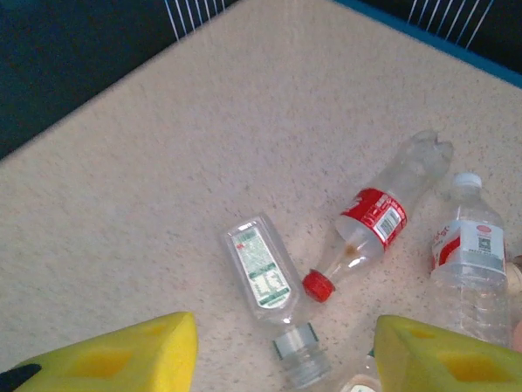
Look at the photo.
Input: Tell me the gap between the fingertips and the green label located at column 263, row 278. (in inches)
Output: The gap is 8.8 in.
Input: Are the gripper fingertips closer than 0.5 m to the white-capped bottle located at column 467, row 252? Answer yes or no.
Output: Yes.
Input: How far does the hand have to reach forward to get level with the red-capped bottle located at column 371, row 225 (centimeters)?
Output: Around 22.5 cm to go.
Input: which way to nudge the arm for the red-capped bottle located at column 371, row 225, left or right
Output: Hmm, right.
